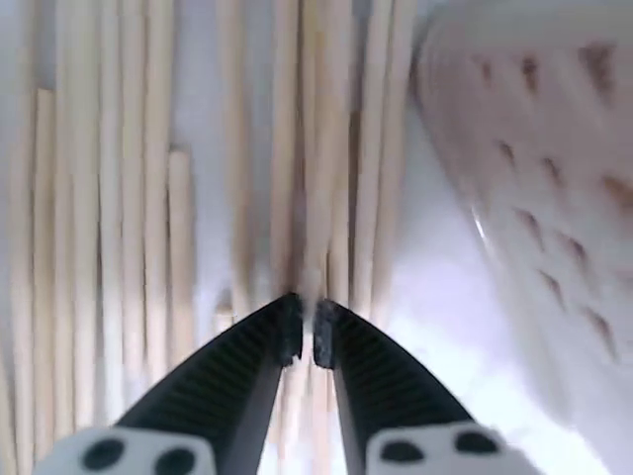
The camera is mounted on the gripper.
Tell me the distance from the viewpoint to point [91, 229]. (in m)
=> 0.132 m
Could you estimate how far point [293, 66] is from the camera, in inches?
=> 4.9 in
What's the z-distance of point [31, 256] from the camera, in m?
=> 0.132 m
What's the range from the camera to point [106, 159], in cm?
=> 12.5 cm
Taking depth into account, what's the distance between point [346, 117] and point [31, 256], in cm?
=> 10.0 cm
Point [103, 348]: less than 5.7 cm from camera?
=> no
